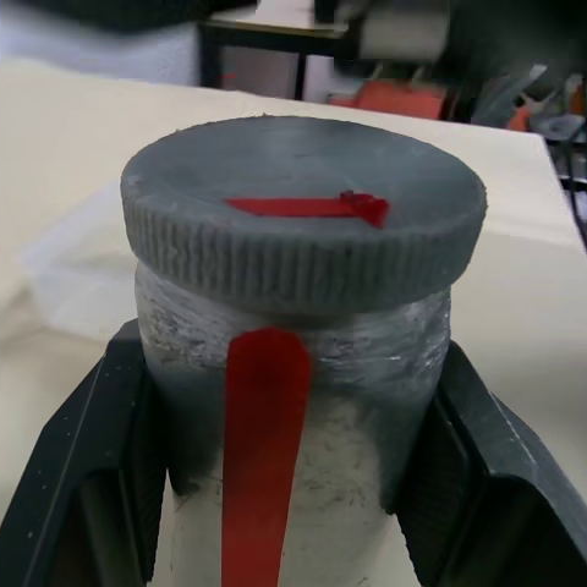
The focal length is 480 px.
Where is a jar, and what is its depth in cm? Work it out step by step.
Location: (373, 398)
Edges: (144, 351), (445, 351)
Size in the image = 445 - 144 = 301 px
Real size ≈ 4.1 cm
Depth = focal length * real size / size in the image = 480 * 4.1 / 301 = 6.5 cm
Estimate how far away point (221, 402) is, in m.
0.062
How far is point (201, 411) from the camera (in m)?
0.064
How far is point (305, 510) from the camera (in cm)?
6.8
